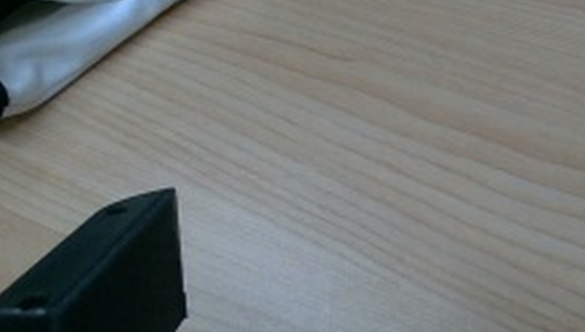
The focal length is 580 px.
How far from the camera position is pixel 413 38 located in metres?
0.24

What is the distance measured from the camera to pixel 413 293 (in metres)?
0.15

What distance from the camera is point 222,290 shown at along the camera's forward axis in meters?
0.15

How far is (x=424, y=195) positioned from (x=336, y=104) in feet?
0.17

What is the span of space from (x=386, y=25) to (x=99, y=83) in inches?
4.60

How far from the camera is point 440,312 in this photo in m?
0.14

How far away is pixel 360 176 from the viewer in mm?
181

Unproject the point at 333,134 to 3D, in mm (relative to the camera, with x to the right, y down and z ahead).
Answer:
(14, -11, 196)

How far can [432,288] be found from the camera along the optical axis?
150 mm

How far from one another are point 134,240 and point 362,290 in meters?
0.08

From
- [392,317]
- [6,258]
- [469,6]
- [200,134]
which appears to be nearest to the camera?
[392,317]

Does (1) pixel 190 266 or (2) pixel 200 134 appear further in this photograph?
(2) pixel 200 134

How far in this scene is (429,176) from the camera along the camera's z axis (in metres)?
0.18

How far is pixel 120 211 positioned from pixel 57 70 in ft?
0.47

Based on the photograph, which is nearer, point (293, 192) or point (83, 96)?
point (293, 192)

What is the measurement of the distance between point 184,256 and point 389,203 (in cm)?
6.1

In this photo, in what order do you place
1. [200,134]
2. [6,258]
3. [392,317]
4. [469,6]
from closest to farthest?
[392,317] → [6,258] → [200,134] → [469,6]

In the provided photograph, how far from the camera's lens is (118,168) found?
0.624ft

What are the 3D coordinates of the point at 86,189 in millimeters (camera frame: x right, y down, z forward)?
(-63, 8, 185)

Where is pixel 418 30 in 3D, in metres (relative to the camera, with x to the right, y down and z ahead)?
(0.053, -0.057, 0.241)

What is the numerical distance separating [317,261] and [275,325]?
2.2cm

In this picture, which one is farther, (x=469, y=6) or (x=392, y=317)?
(x=469, y=6)

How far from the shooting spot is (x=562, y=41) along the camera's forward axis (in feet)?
0.76
